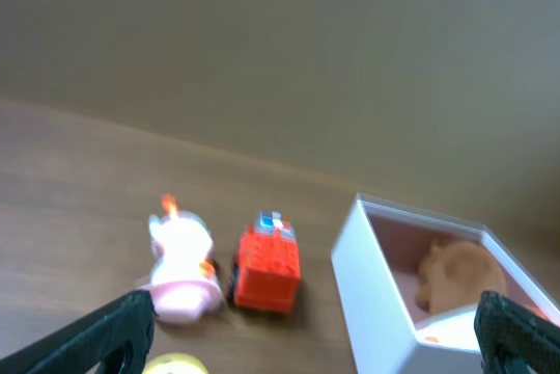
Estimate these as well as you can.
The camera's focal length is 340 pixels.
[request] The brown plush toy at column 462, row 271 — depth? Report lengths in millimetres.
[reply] 378 mm.
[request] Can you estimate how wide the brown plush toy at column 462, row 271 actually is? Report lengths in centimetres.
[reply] 9.1 cm.
